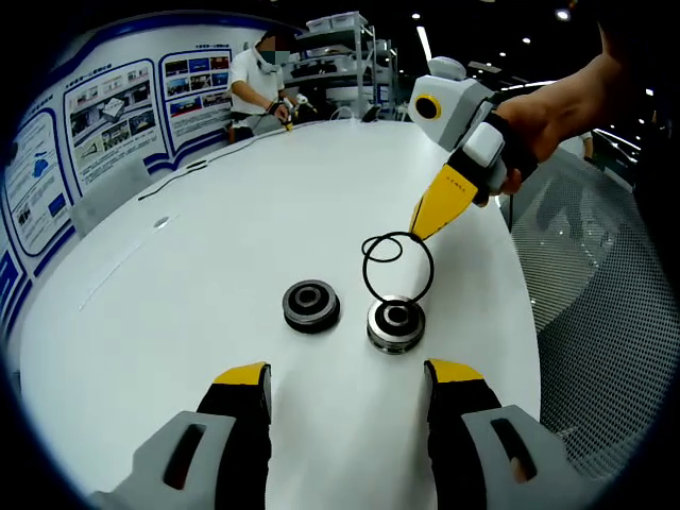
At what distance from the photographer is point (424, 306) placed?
17.6cm

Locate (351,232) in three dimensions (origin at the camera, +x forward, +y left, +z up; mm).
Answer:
(264, -8, 33)

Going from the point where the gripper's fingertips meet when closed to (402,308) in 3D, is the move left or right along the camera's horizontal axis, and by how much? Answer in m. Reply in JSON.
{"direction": "right", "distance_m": 0.037}

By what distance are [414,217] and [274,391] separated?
145mm

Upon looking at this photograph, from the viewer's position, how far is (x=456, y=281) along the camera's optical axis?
19.6 centimetres

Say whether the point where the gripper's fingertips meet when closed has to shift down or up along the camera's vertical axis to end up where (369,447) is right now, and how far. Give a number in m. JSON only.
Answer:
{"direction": "down", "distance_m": 0.051}

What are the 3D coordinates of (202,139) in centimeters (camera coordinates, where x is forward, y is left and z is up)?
(176.8, 148.8, 126.9)

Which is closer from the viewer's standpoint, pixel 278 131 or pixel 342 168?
pixel 342 168

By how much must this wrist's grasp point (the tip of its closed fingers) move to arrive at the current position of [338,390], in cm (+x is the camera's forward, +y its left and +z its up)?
(1.3, 0.7, -2.6)

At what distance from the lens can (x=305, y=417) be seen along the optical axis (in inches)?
4.50

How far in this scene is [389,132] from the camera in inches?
34.53

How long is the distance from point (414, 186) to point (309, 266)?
0.256 meters

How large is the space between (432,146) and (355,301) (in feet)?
2.335

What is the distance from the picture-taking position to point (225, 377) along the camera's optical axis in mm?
80

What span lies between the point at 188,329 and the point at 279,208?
21.9 centimetres

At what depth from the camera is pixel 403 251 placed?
0.762 feet

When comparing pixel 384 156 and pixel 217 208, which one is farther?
pixel 384 156

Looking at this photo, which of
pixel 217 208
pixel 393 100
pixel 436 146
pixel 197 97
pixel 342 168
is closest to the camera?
pixel 217 208

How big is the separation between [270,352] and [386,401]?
0.089 m

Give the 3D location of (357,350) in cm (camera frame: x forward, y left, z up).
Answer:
(15.1, -1.0, -6.4)

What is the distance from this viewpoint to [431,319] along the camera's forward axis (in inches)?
6.55

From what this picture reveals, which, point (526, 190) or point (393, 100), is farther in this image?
point (393, 100)

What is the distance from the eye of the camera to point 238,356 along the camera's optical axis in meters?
0.147

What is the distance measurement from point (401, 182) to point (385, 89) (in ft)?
11.788

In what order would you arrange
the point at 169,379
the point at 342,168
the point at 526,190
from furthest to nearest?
the point at 342,168, the point at 526,190, the point at 169,379

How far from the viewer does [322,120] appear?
1.472m

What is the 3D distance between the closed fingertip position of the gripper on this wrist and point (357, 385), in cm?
2.8
